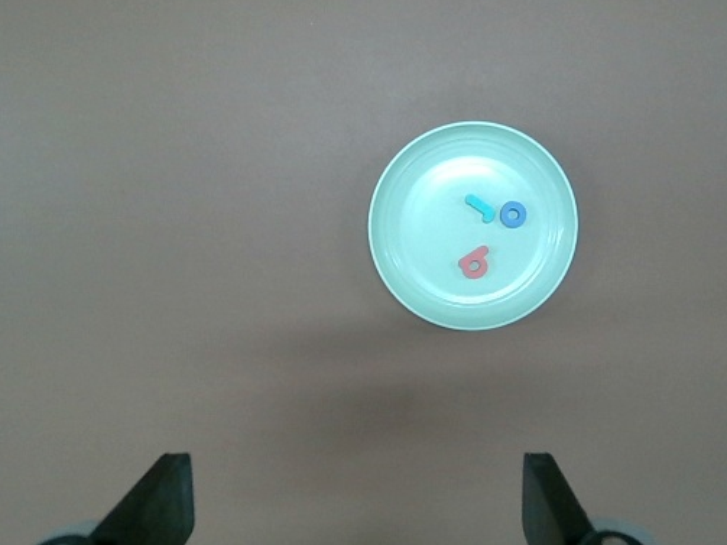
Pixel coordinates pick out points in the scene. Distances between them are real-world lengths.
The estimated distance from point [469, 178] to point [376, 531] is 0.380 meters.
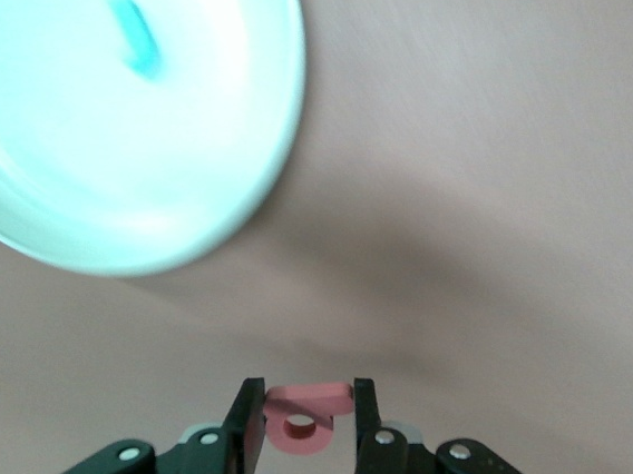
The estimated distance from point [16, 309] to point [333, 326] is 0.183 meters.
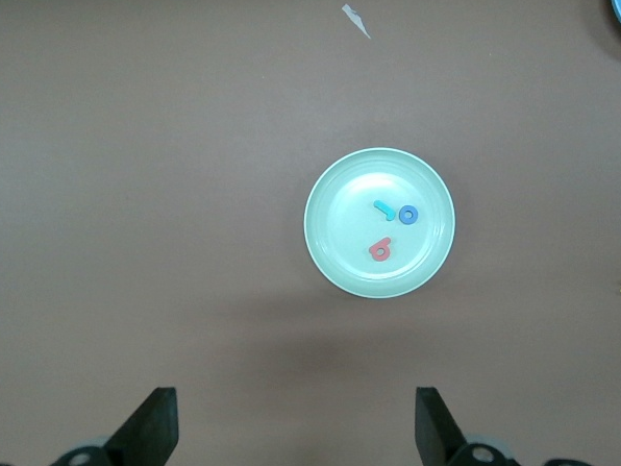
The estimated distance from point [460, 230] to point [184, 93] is 0.416 meters.
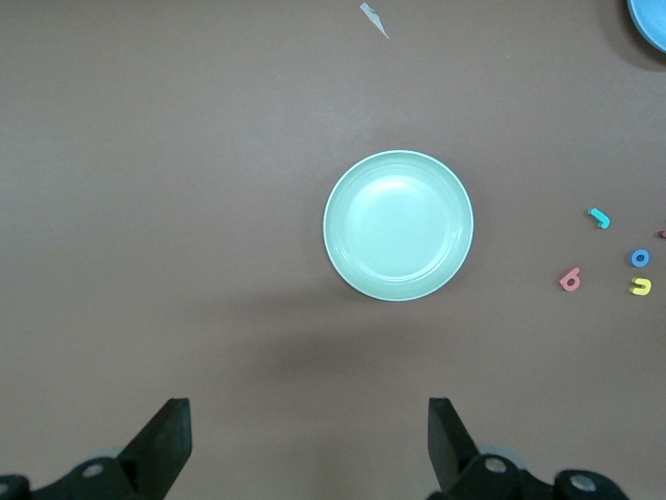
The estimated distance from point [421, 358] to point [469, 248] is 0.171 meters.
